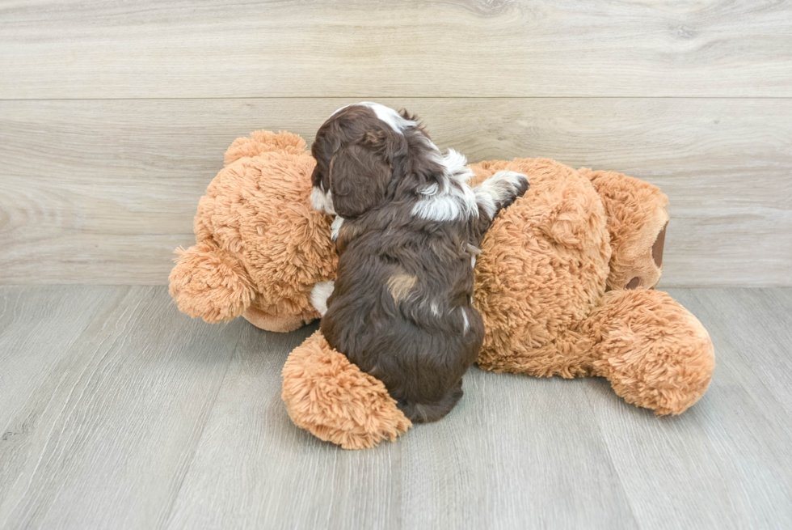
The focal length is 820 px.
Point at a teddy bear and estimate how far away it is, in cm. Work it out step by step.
Location: (521, 285)
Opposite edges: (178, 260), (695, 317)
Span in the image = √((695 − 178)² + (317 − 260)²) = 520 px
Physical span ≈ 45.2 cm
Depth = focal length × physical span ÷ span in the image = 820 × 45.2 ÷ 520 = 71.3 cm
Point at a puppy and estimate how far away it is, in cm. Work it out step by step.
Location: (403, 253)
Opposite edges: (381, 105), (427, 421)
Span in the image = √((427 − 381)² + (421 − 105)²) = 319 px
Physical span ≈ 25.3 cm
Depth = focal length × physical span ÷ span in the image = 820 × 25.3 ÷ 319 = 65.0 cm
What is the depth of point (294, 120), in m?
0.807
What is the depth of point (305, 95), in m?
0.797
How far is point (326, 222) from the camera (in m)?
0.707
